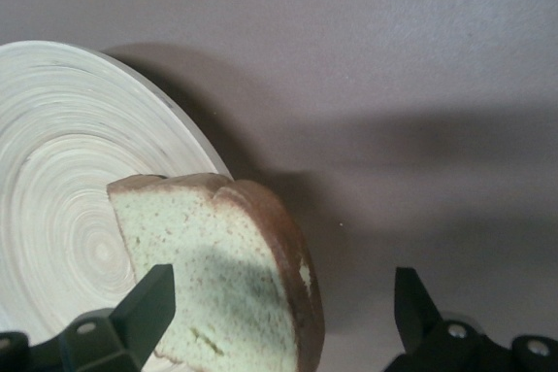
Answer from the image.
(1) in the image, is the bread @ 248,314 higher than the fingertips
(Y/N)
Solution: N
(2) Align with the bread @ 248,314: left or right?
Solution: left
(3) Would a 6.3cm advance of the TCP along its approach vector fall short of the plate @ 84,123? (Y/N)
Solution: Y
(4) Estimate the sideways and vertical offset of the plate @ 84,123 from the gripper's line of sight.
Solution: 14.0cm left and 6.1cm up
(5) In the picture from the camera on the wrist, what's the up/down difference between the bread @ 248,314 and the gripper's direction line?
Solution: 1.8cm down
